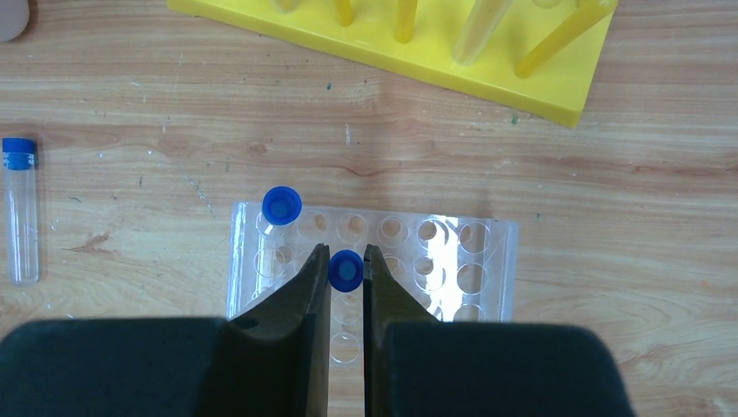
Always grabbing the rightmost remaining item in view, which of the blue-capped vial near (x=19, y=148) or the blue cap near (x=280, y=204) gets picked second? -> the blue-capped vial
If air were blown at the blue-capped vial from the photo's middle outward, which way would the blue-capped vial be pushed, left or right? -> left
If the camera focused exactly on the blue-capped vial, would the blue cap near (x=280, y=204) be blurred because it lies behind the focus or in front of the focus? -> in front of the focus
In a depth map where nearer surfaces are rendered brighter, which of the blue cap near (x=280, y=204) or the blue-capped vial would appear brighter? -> the blue cap
